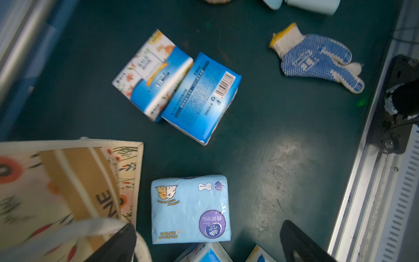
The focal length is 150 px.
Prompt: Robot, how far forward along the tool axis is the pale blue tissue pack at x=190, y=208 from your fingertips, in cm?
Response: 11.2 centimeters

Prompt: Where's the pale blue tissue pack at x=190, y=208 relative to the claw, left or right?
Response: Left

